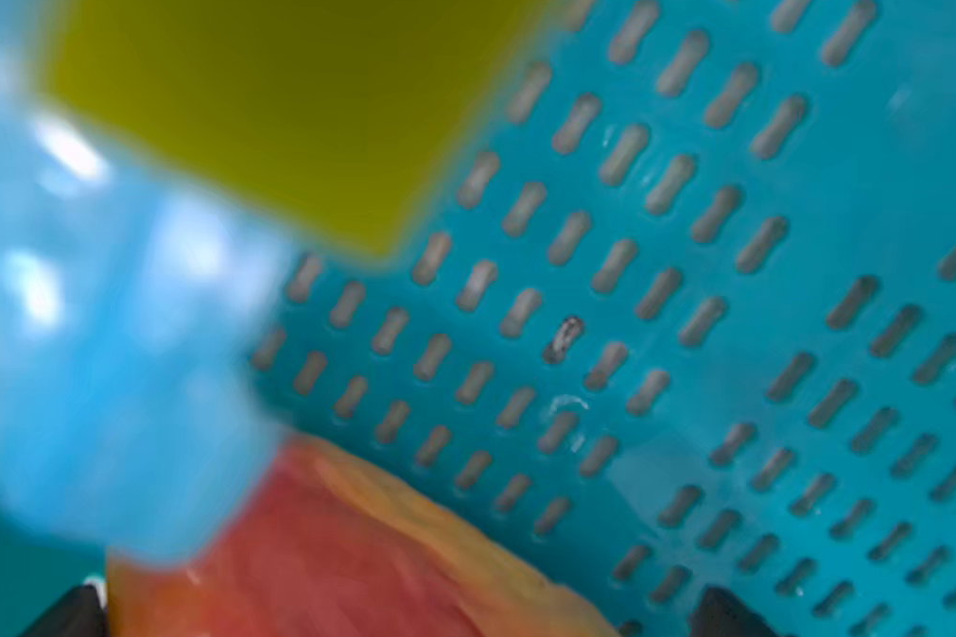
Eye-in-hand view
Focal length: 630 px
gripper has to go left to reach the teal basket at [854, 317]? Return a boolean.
False
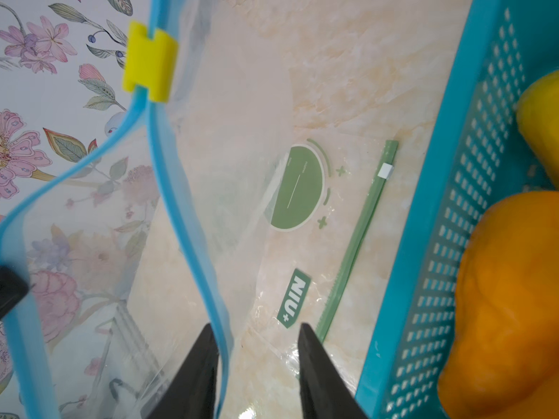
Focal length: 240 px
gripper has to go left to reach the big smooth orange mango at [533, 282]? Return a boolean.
False
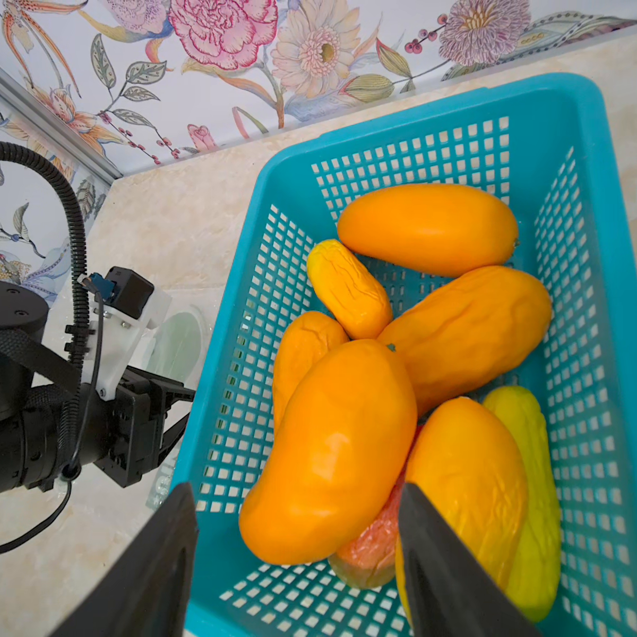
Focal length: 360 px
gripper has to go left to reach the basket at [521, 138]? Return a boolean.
False
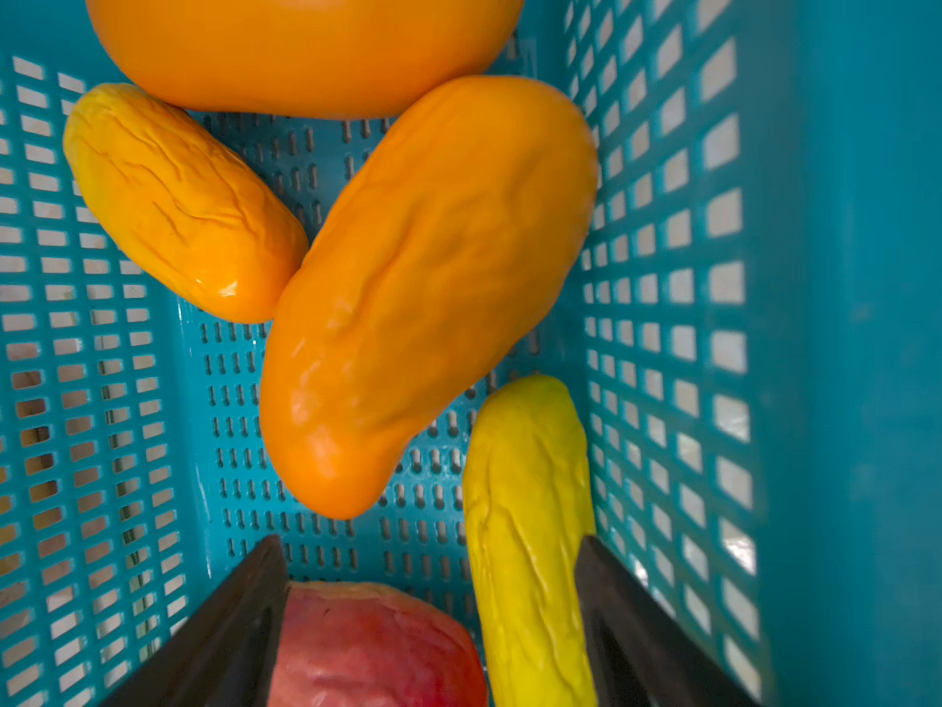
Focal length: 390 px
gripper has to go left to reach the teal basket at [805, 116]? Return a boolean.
False
